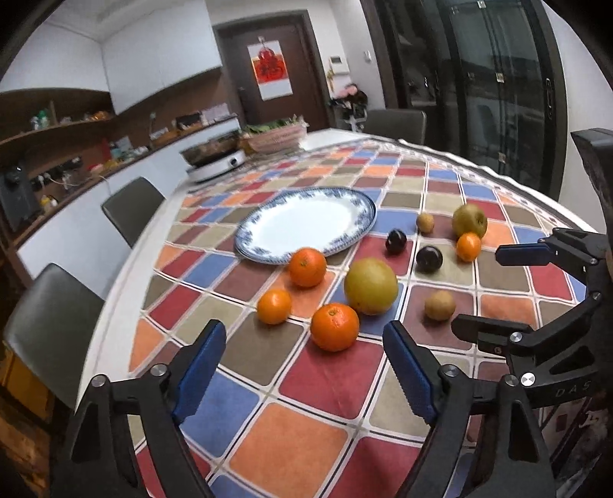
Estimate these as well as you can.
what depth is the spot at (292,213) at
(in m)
Close to 0.394 metres.
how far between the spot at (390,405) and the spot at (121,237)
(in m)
Roughly 1.456 metres in a straight line.
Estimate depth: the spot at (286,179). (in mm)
Estimated at 567 millimetres.
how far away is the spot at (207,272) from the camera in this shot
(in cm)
Around 32.0 centimetres.
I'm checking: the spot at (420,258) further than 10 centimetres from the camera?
yes
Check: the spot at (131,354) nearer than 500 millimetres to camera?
yes
